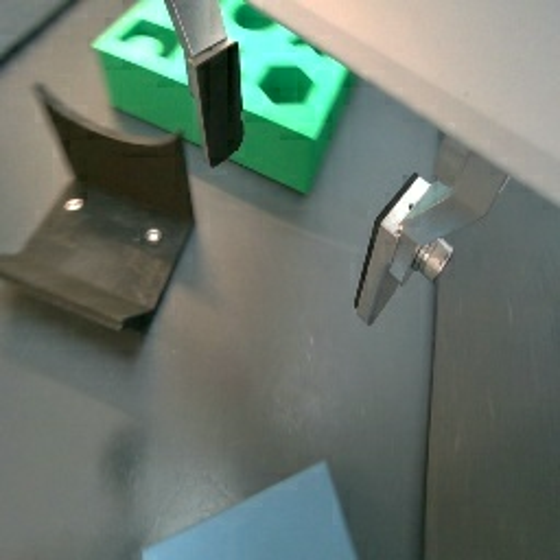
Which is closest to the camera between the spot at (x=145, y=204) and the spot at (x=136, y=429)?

The spot at (x=136, y=429).

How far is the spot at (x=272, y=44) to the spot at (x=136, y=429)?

About 11.5 inches.

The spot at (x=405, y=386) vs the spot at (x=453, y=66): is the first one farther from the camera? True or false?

true

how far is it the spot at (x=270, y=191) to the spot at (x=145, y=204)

The distance is about 4.4 inches.

